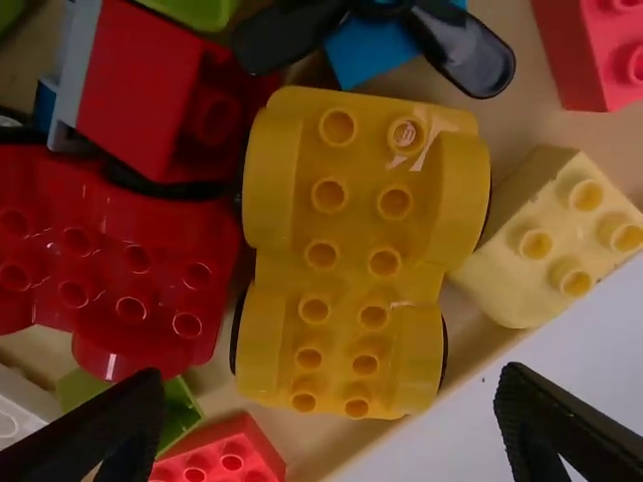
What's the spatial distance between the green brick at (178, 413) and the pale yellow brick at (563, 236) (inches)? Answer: 5.3
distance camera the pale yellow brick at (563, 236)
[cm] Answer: 10.1
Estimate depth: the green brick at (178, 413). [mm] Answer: 138
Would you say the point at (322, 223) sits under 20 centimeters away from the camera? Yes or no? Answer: Yes.
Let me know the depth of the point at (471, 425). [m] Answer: 0.153
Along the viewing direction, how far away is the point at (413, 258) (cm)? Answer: 10.1
